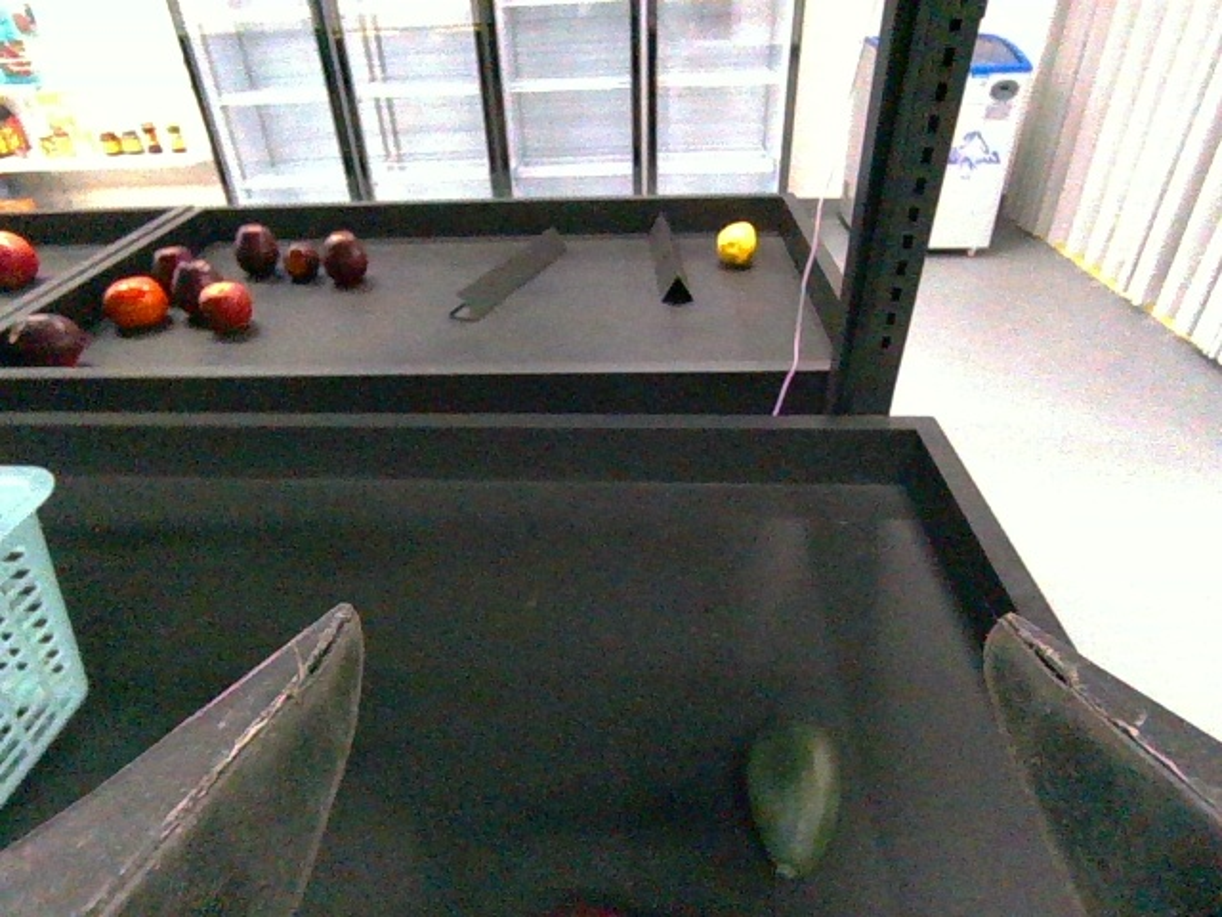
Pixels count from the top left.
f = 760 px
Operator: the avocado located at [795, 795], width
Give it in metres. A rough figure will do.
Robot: around 0.06m
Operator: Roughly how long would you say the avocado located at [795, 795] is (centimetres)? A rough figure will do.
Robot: around 9cm
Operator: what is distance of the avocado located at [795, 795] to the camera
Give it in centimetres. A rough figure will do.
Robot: around 46cm
